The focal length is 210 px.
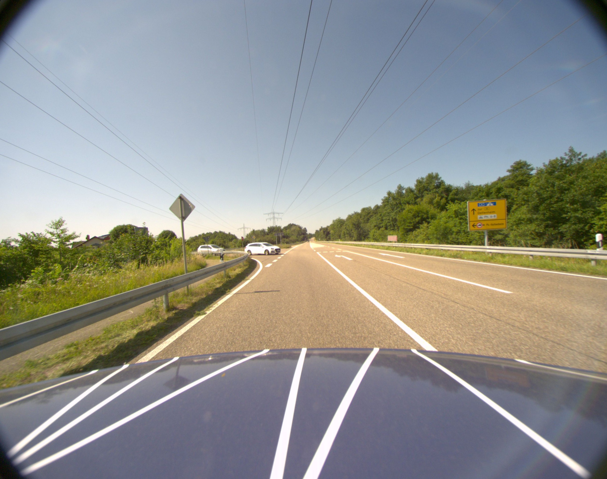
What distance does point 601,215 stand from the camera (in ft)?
45.1

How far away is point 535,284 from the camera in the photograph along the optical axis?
21.5 ft

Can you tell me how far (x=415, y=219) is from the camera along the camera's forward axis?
33406 mm

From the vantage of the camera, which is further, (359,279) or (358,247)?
(358,247)

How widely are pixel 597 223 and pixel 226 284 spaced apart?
23246 millimetres

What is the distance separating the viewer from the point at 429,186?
53.6 metres

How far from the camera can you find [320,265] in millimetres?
13328

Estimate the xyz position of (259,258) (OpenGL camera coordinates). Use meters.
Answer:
(-4.35, -1.62, -20.43)

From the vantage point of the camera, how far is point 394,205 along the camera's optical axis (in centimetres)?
5494

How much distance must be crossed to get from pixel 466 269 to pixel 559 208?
47.5ft

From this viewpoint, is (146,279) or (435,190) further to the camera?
(435,190)

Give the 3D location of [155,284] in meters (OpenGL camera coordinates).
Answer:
(-6.58, -1.87, -9.40)

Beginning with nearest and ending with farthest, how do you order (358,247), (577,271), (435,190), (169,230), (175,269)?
1. (577,271)
2. (175,269)
3. (358,247)
4. (435,190)
5. (169,230)

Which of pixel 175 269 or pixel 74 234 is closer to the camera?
pixel 175 269

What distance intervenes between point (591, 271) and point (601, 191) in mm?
17436

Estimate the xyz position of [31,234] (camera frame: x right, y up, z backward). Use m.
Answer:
(-17.92, 0.47, -13.99)

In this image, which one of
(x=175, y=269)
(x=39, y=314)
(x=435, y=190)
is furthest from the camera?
(x=435, y=190)

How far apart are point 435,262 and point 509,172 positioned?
73.8 m

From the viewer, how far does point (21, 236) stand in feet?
45.6

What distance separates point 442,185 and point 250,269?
56.2m

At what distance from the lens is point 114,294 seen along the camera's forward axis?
23.5ft

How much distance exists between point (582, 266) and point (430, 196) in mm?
46979

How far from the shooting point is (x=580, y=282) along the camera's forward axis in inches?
255
